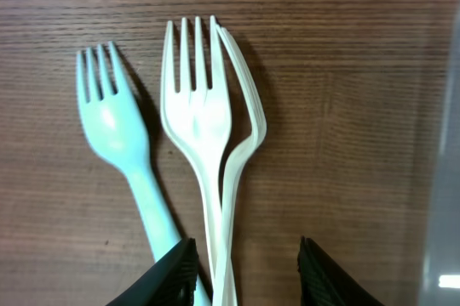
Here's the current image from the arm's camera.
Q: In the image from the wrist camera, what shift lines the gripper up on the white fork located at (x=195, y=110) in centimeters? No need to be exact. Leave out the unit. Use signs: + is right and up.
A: (-2, 4)
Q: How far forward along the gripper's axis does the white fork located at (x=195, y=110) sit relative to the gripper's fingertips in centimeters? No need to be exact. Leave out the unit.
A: 4
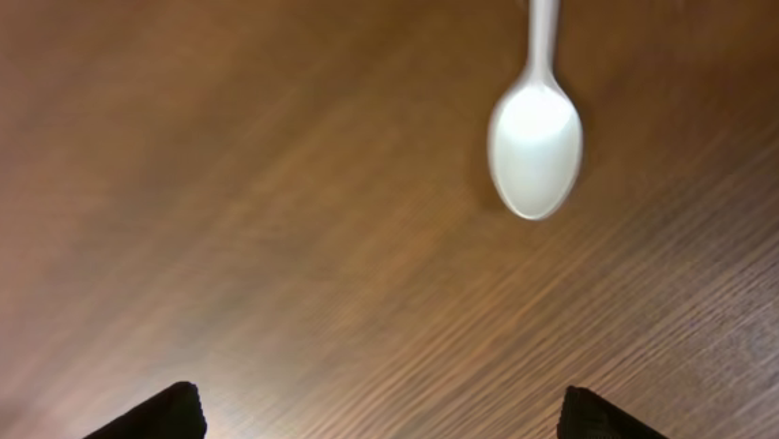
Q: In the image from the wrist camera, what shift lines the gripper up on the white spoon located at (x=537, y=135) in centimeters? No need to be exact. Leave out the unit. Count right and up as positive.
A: (7, 3)
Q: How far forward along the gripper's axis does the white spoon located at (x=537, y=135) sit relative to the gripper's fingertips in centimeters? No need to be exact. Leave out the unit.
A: 12
